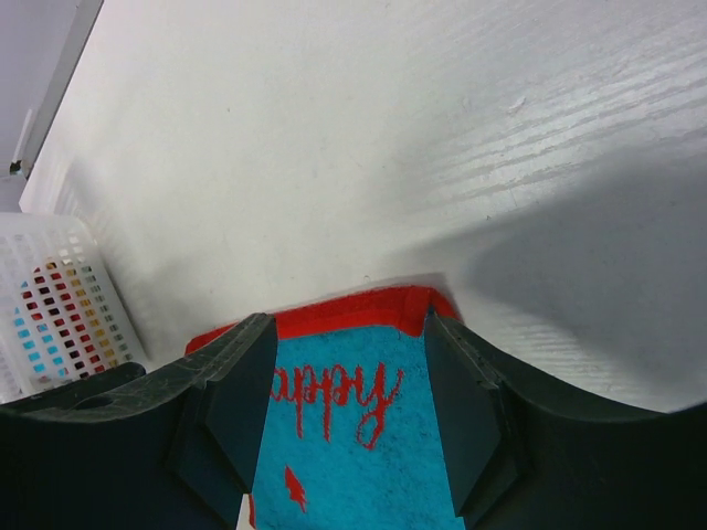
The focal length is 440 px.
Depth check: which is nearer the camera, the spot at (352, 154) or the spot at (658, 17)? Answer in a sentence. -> Between the spot at (352, 154) and the spot at (658, 17), the one more in the foreground is the spot at (658, 17).
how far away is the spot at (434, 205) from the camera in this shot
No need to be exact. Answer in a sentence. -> The range from the camera to the spot at (434, 205) is 16 centimetres.
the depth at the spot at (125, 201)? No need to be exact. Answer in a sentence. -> From the lens, the spot at (125, 201) is about 35 centimetres away.
